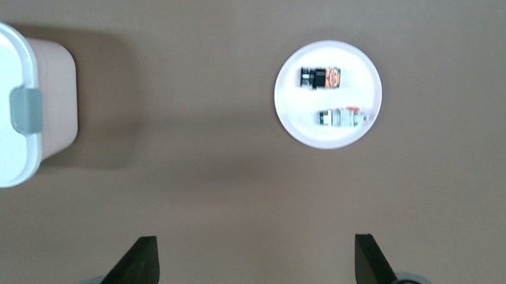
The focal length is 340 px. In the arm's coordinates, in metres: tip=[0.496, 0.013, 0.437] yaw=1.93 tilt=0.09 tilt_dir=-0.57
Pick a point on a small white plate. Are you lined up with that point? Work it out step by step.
Small white plate: at (294, 114)
Where the gripper would land: (286, 112)
Offset right in the picture ≈ 0.012 m
Offset up in the picture ≈ -0.005 m
Picture right, in the arm's axes = (cos(yaw), sin(yaw)) = (cos(1.93), sin(1.93)) = (-0.352, 0.936)
Picture up, in the arm's axes = (-sin(yaw), cos(yaw)) = (-0.936, -0.352)
Move = offset right * picture right + offset up * picture up = 0.012 * (-0.352, 0.936) + (-0.005) * (-0.936, -0.352) = (0.000, 0.013) m
Goal = tip + move = (0.496, 0.013) + (0.000, 0.013) = (0.496, 0.026) m
Length of the move = sqrt(0.000^2 + 0.013^2) = 0.013 m
Lined up (within 0.02 m)? 0.013 < 0.02, so yes
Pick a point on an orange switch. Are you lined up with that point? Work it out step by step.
Orange switch: at (322, 77)
Where the gripper would land: (286, 112)
Offset right in the picture ≈ 0.062 m
Offset up in the picture ≈ 0.061 m
Picture right, in the arm's axes = (cos(yaw), sin(yaw)) = (cos(1.93), sin(1.93)) = (-0.352, 0.936)
Picture up, in the arm's axes = (-sin(yaw), cos(yaw)) = (-0.936, -0.352)
Move = offset right * picture right + offset up * picture up = 0.062 * (-0.352, 0.936) + 0.061 * (-0.936, -0.352) = (-0.079, 0.037) m
Goal = tip + move = (0.496, 0.013) + (-0.079, 0.037) = (0.417, 0.050) m
Length of the move = sqrt((-0.079)^2 + 0.037^2) = 0.087 m
Lined up (within 0.02 m)? 0.087 >= 0.02, so no
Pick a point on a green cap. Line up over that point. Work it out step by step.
Green cap: at (341, 118)
Where the gripper would land: (286, 112)
Offset right in the picture ≈ 0.092 m
Offset up in the picture ≈ -0.007 m
Picture right, in the arm's axes = (cos(yaw), sin(yaw)) = (cos(1.93), sin(1.93)) = (-0.352, 0.936)
Picture up, in the arm's axes = (-sin(yaw), cos(yaw)) = (-0.936, -0.352)
Move = offset right * picture right + offset up * picture up = 0.092 * (-0.352, 0.936) + (-0.007) * (-0.936, -0.352) = (-0.026, 0.089) m
Goal = tip + move = (0.496, 0.013) + (-0.026, 0.089) = (0.470, 0.102) m
Length of the move = sqrt((-0.026)^2 + 0.089^2) = 0.093 m
Already lined up (within 0.02 m)? 0.093 >= 0.02, so no
